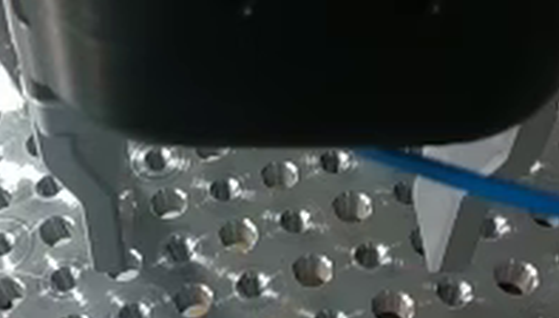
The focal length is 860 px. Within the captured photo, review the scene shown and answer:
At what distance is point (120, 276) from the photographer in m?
0.200

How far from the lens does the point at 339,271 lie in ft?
0.653

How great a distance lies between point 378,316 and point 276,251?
2.8 cm

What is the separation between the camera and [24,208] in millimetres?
212

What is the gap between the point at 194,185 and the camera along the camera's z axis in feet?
0.704

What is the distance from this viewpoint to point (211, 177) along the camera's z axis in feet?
0.707

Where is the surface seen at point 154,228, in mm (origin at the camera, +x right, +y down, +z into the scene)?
(-30, 17, 207)

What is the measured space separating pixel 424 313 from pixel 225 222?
5.1cm

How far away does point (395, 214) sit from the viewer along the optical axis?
0.208 meters

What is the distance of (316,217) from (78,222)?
0.058 m

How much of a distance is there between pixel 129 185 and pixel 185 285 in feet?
0.107

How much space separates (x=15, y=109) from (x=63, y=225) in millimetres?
42

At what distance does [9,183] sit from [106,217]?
0.214ft

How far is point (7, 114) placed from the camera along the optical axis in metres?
0.231

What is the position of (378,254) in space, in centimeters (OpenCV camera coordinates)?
(2.3, 2.2, 20.1)

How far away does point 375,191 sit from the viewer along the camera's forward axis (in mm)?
212

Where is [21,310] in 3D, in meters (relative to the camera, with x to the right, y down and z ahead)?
(-0.060, 0.035, 0.195)

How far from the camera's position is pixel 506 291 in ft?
0.649
